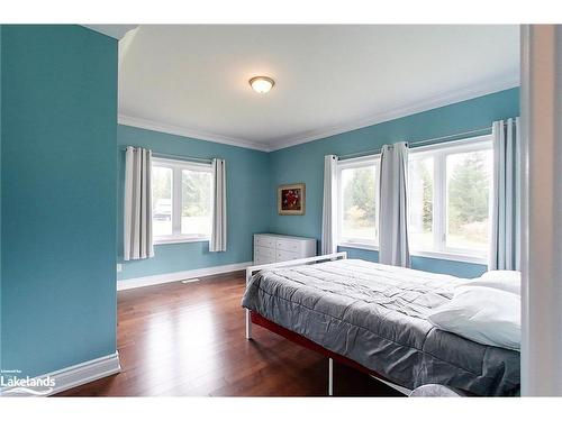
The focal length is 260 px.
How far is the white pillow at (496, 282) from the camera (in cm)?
162.1
